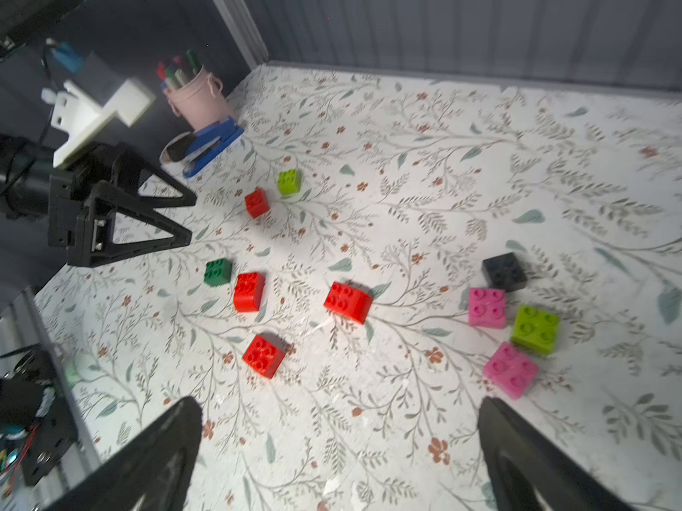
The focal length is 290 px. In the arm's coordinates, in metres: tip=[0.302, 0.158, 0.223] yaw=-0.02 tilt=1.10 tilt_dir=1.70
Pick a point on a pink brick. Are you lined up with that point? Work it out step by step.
Pink brick: at (510, 369)
Going straight down, the gripper lands at: (409, 448)
Offset right in the picture ≈ 0.095 m
Offset up in the picture ≈ 0.051 m
Picture right, in the arm's axes = (cos(yaw), sin(yaw)) = (cos(-0.02), sin(-0.02)) = (1.000, -0.020)
Picture up, in the arm's axes = (-sin(yaw), cos(yaw)) = (0.020, 1.000)
Move = offset right × picture right + offset up × picture up = 0.095 × (1.000, -0.020) + 0.051 × (0.020, 1.000) = (0.096, 0.049) m
Goal = tip + move = (0.302, 0.158) + (0.096, 0.049) = (0.398, 0.207) m
Length of the move = √(0.096² + 0.049²) = 0.108 m
Lined up (within 0.02 m)? 0.108 ≥ 0.02, so no
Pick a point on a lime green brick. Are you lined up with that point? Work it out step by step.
Lime green brick: at (536, 322)
Going straight down, the gripper lands at: (409, 448)
Offset right in the picture ≈ 0.126 m
Offset up in the picture ≈ 0.087 m
Picture right, in the arm's axes = (cos(yaw), sin(yaw)) = (cos(-0.02), sin(-0.02)) = (1.000, -0.020)
Picture up, in the arm's axes = (-sin(yaw), cos(yaw)) = (0.020, 1.000)
Move = offset right × picture right + offset up × picture up = 0.126 × (1.000, -0.020) + 0.087 × (0.020, 1.000) = (0.128, 0.084) m
Goal = tip + move = (0.302, 0.158) + (0.128, 0.084) = (0.430, 0.242) m
Length of the move = √(0.128² + 0.084²) = 0.153 m
Lined up (within 0.02 m)? 0.153 ≥ 0.02, so no
